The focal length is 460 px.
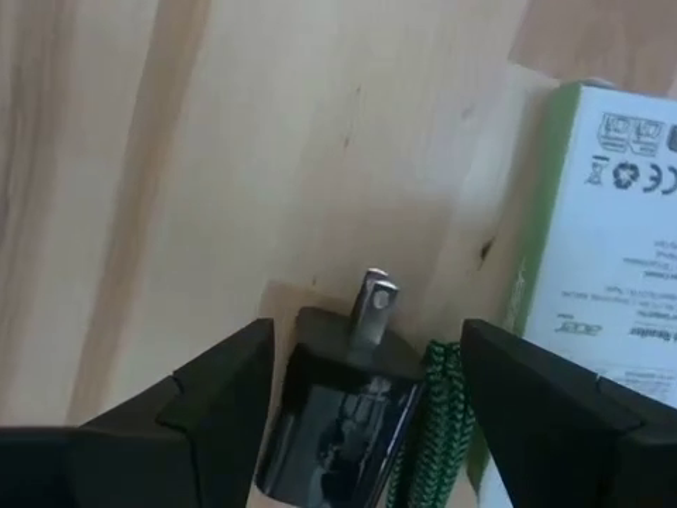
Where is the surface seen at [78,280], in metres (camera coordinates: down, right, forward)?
(0.007, -0.070, 0.121)

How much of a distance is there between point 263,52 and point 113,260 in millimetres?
67

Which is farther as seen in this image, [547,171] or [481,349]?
[547,171]

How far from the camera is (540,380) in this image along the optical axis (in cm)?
7.5

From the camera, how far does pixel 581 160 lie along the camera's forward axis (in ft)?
0.375

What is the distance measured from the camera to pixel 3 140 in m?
0.112

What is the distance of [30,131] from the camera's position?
11.2 centimetres

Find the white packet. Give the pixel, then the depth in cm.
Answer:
[643,232], 11.8 cm

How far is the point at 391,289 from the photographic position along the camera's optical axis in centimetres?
11.5

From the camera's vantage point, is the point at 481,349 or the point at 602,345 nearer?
the point at 481,349

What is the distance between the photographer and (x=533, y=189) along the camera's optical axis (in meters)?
0.129

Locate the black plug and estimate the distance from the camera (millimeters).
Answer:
(343, 402), 101 millimeters

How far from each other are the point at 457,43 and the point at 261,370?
94 mm

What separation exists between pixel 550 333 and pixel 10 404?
150 millimetres

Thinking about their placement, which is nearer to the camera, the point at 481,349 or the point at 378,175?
the point at 481,349

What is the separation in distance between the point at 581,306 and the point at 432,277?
3.9 centimetres

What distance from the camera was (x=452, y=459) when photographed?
0.124 m

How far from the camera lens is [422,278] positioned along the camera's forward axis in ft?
0.429

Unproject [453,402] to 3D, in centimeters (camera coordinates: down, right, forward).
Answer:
(3.9, 3.0, 12.1)
